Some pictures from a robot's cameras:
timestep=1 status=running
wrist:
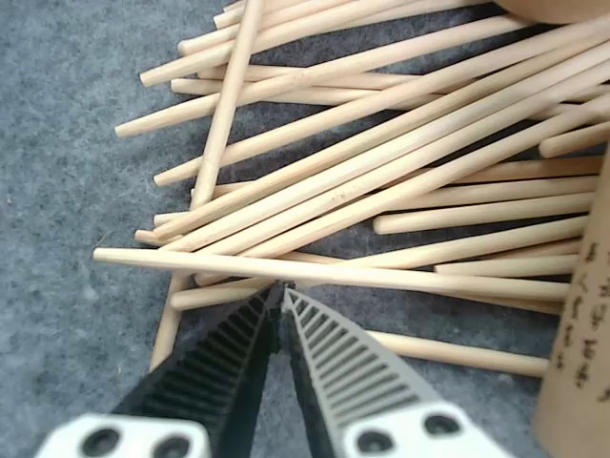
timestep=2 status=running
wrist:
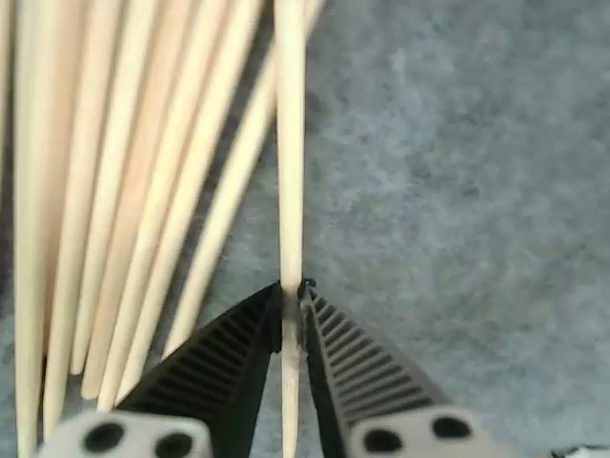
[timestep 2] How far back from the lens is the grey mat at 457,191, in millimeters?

111 mm.

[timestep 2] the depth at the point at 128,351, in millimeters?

About 146 mm.

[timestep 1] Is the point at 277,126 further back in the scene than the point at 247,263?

yes

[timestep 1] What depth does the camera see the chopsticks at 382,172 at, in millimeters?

The chopsticks at 382,172 sits about 126 mm away.

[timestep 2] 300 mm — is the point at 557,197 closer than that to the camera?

yes

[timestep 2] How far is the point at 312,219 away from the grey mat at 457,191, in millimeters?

Close to 38 mm.

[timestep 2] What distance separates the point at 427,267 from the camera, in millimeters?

Depth: 126 mm.

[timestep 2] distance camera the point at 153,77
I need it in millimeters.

I'd say 103 mm.

